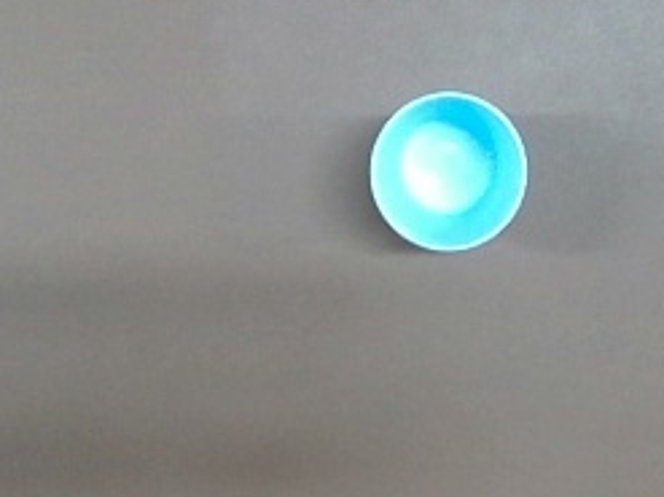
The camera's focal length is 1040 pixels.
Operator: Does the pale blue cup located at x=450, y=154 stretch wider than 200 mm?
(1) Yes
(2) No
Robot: 2
